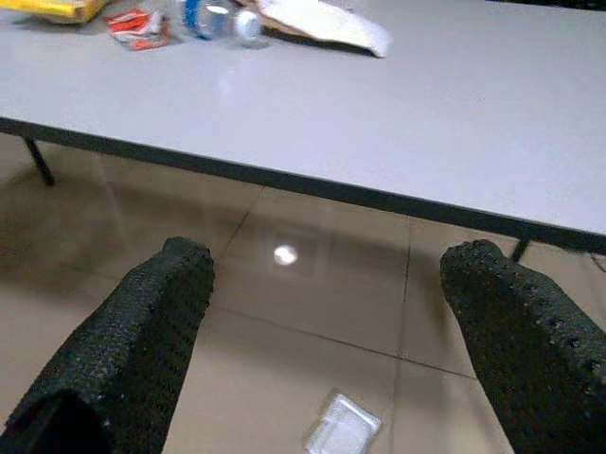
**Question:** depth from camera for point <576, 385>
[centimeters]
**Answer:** roughly 5.8 centimeters

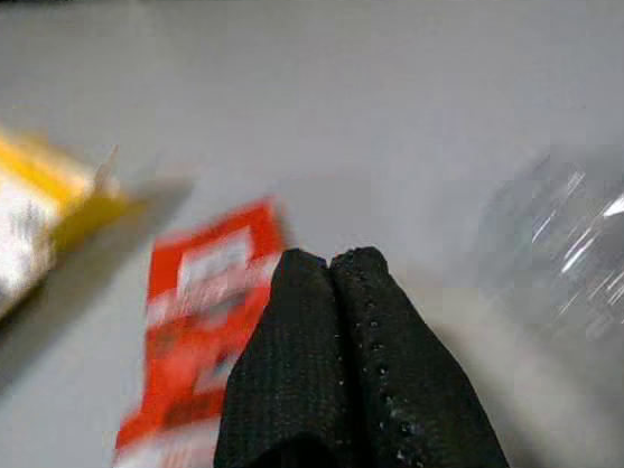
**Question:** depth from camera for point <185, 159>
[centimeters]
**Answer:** roughly 24.6 centimeters

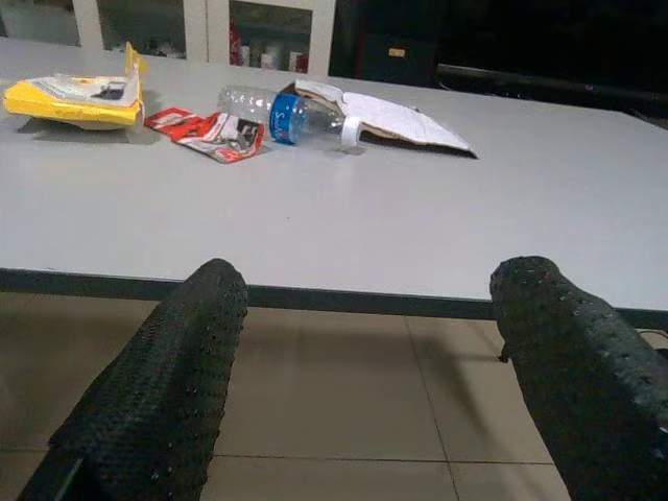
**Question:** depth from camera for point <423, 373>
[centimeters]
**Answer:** roughly 110.2 centimeters

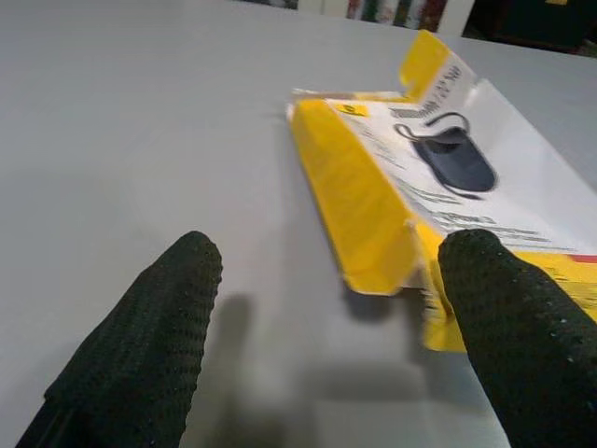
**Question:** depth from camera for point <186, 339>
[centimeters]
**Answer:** roughly 7.5 centimeters

